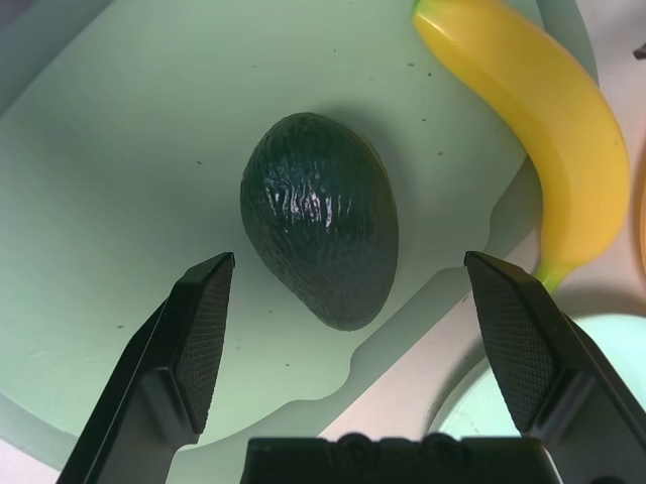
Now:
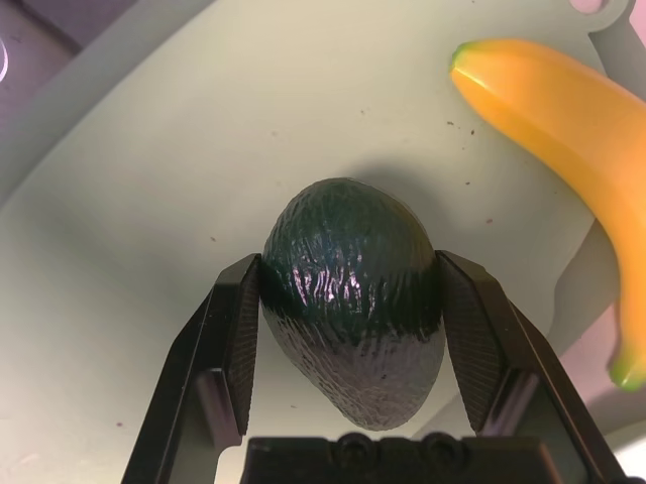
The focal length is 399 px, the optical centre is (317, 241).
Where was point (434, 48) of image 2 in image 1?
out of view
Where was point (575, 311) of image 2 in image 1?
[506, 232]
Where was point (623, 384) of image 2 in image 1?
hidden
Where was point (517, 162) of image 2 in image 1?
[466, 103]
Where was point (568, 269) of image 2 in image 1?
[503, 197]
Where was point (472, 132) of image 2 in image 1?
[430, 74]
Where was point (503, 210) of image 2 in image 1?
[452, 144]
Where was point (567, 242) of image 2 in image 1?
[504, 174]
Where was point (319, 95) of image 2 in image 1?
[296, 32]
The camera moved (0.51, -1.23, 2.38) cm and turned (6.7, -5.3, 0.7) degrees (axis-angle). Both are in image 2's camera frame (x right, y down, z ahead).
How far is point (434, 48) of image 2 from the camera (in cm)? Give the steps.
Same point in image 1: out of view, so can't triangulate
Estimated depth ≈ 15.4 cm
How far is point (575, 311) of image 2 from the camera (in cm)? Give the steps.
Same point in image 1: (506, 232)
Lens distortion: small
Without the rotation = (506, 232) rotated by (-6.7, 5.3, -0.7) degrees = (554, 277)
Shift in y = 277 - 311 = -34 px
Pixels from centre = 277 - 241 = 36 px
Depth = (focal length × move down - pixels from centre × move ahead) / shift = (399 × (-1.23) - 36 × 2.38) / (-34) = (-490.77 - 85.68) / (-34) = -576.45 / (-34) = 17.0 cm
